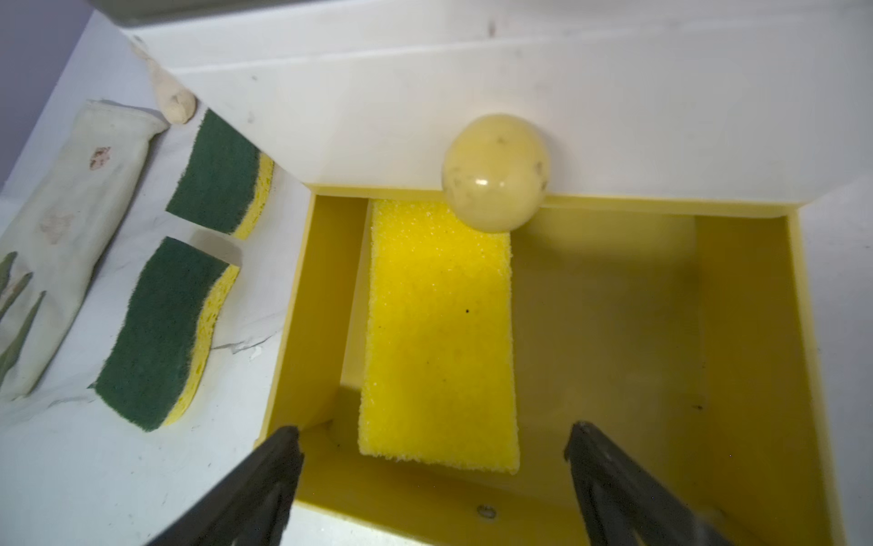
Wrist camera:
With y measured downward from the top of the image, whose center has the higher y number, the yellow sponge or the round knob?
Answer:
the yellow sponge
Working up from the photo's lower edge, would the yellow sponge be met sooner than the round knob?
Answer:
yes
